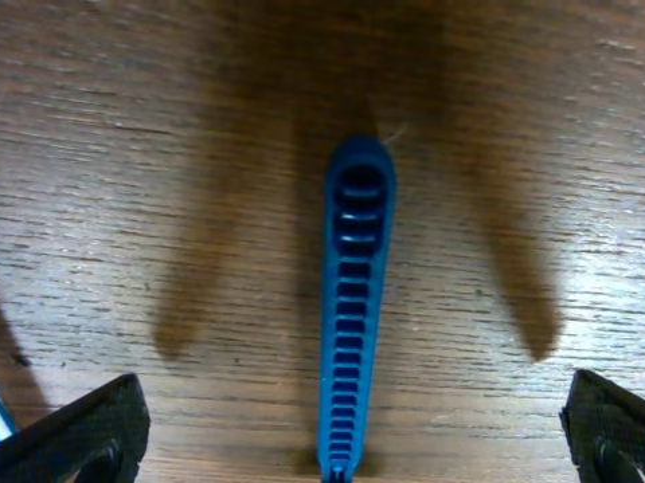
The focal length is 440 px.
> distance camera point (199, 432)
No need to be exact. Say it as you would aloud.
one hundred eighteen millimetres
> distance from camera to point (632, 44)? No need to be exact. Say it as you would aloud.
sixty-one millimetres
> Point (325, 160) or point (144, 326), farther from camera?
point (144, 326)
